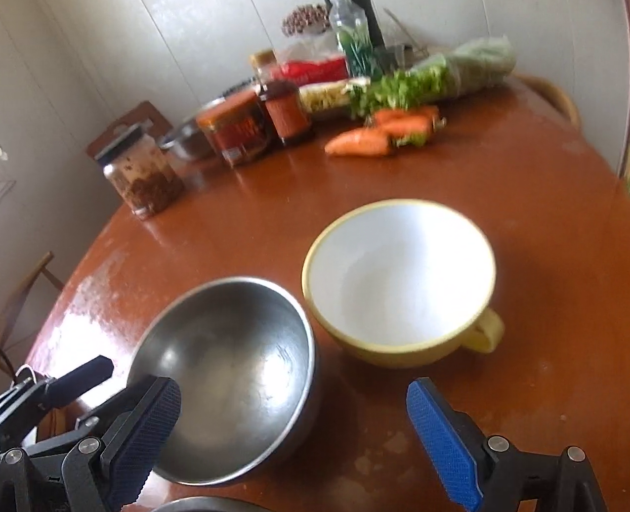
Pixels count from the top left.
Question: Is the point at (x=251, y=273) in front of the point at (x=357, y=256), as seen from the camera?
[A] Yes
[B] No
Answer: B

Question: Which is more close to camera, the point at (x=355, y=172) or the point at (x=354, y=118)?
[A] the point at (x=355, y=172)
[B] the point at (x=354, y=118)
Answer: A

Question: What distance separates the point at (x=321, y=430) from the camera?
[A] 100.6 cm
[B] 54.2 cm
[C] 15.7 cm
[D] 29.2 cm
Answer: C

Question: What's the camera depth reading for the point at (x=132, y=177)?
[A] 39.2 cm
[B] 57.3 cm
Answer: A

